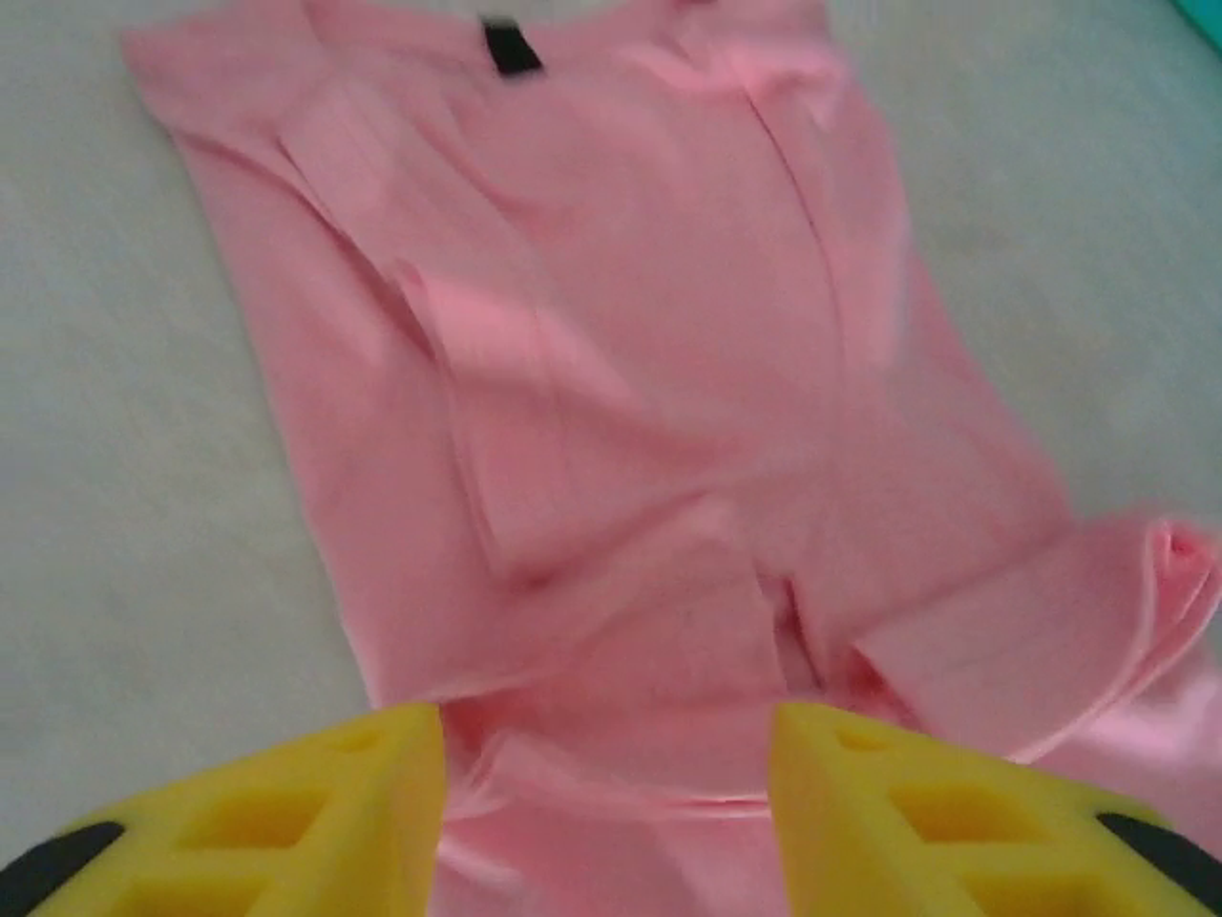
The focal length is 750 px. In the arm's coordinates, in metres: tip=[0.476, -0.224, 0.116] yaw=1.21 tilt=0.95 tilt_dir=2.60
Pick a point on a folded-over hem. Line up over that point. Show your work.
Folded-over hem: at (629, 772)
Going straight down, the gripper lands at: (513, 787)
Offset right in the image ~ 0.026 m
Offset up in the image ~ 0.004 m
Image right, in the arm's axes = (cos(yaw), sin(yaw)) = (cos(1.21), sin(1.21)) = (0.353, 0.936)
Image up, in the arm's axes = (-sin(yaw), cos(yaw)) = (-0.936, 0.353)
Move = offset right * image right + offset up * image up = 0.026 * (0.353, 0.936) + 0.004 * (-0.936, 0.353) = (0.005, 0.026) m
Goal = tip + move = (0.476, -0.224) + (0.005, 0.026) = (0.481, -0.198) m
Length of the move = sqrt(0.005**2 + 0.026**2) = 0.026 m
Lined up to begin with (within 0.02 m)? 0.026 >= 0.02, so no
